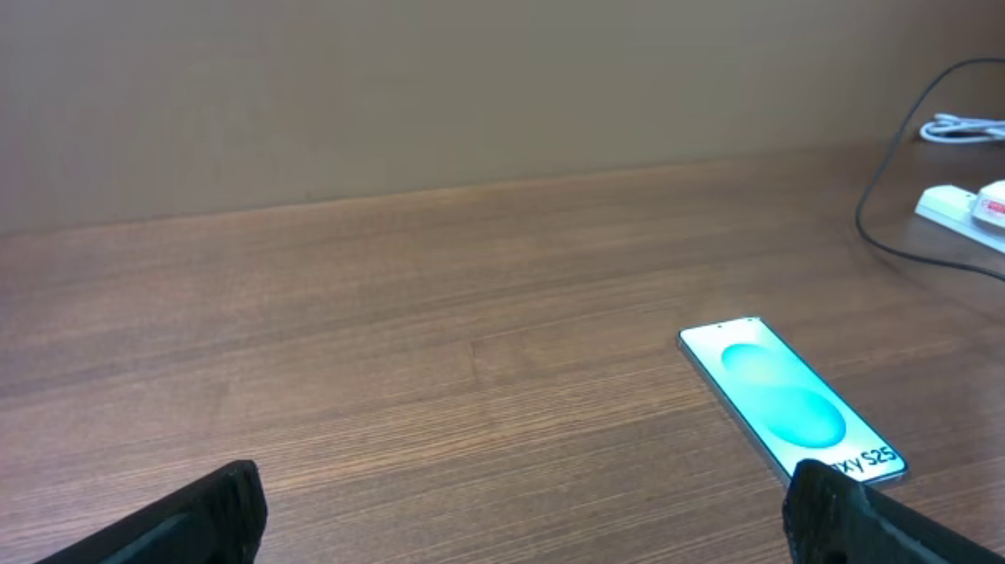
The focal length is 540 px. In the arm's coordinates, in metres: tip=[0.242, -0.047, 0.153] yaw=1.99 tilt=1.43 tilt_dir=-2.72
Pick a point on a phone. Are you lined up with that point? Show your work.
Phone: pixel (802, 424)
Where the gripper would land if it went straight down: below the image
Offset right in the image ≈ 0.163 m
Offset up in the image ≈ 0.162 m
Image right, in the arm's axes = (cos(yaw), sin(yaw)) = (cos(1.99), sin(1.99)) = (-0.407, 0.913)
Image up, in the arm's axes = (-sin(yaw), cos(yaw)) = (-0.913, -0.407)
Move = offset right × image right + offset up × image up = 0.163 × (-0.407, 0.913) + 0.162 × (-0.913, -0.407) = (-0.214, 0.083) m
Goal = tip + move = (0.242, -0.047) + (-0.214, 0.083) = (0.028, 0.036) m
Length of the move = √((-0.214)² + 0.083²) = 0.230 m
Lined up (within 0.02 m)? 0.230 ≥ 0.02, so no
